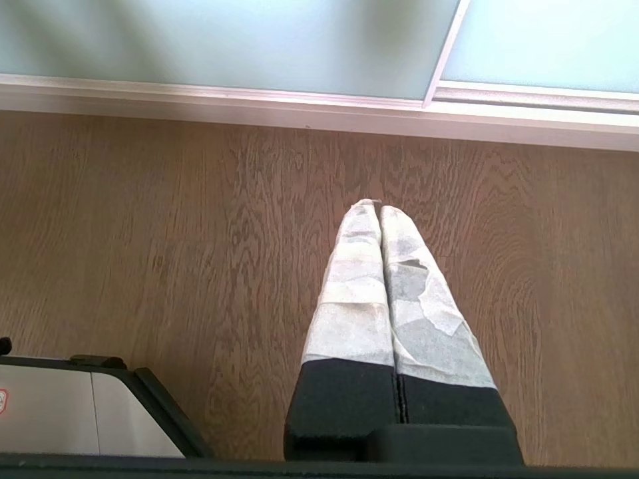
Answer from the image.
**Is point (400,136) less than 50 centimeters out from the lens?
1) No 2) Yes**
1) No

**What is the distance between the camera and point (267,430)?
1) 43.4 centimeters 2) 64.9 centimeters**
2) 64.9 centimeters

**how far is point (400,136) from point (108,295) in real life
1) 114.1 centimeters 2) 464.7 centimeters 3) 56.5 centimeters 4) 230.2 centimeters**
3) 56.5 centimeters

